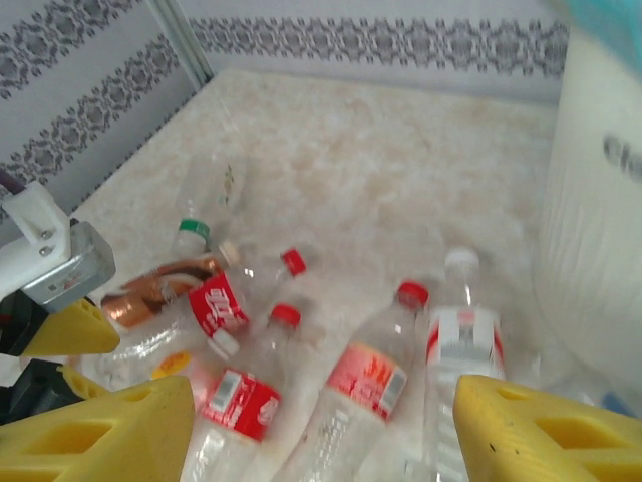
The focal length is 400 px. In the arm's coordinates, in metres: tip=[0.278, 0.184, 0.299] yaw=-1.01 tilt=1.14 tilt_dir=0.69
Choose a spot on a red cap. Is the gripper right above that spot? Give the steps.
Red cap: pixel (286, 313)
Spot straight below the gripper: below the image
Error right in the image ≈ -0.104 m
Error up in the image ≈ 0.165 m
Image right, in the arm's axes = (cos(yaw), sin(yaw)) = (cos(-1.01), sin(-1.01)) = (0.532, -0.847)
Image up, in the arm's axes = (-sin(yaw), cos(yaw)) = (0.847, 0.532)
Move = error right · image right + error up · image up = -0.104 · (0.532, -0.847) + 0.165 · (0.847, 0.532) = (0.084, 0.176) m
New position = tip + move = (0.278, 0.184) + (0.084, 0.176) = (0.362, 0.360) m
Length of the move = √(0.084² + 0.176²) = 0.195 m
Lined up (within 0.02 m)? 0.195 ≥ 0.02, so no
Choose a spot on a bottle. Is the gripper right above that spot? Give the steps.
Bottle: pixel (362, 391)
Spot straight below the gripper: below the image
Error right in the image ≈ -0.030 m
Error up in the image ≈ 0.075 m
Image right, in the arm's axes = (cos(yaw), sin(yaw)) = (cos(-1.01), sin(-1.01)) = (0.532, -0.847)
Image up, in the arm's axes = (-sin(yaw), cos(yaw)) = (0.847, 0.532)
Move = error right · image right + error up · image up = -0.030 · (0.532, -0.847) + 0.075 · (0.847, 0.532) = (0.048, 0.065) m
New position = tip + move = (0.278, 0.184) + (0.048, 0.065) = (0.326, 0.249) m
Length of the move = √(0.048² + 0.065²) = 0.081 m
Lined up (within 0.02 m)? 0.081 ≥ 0.02, so no
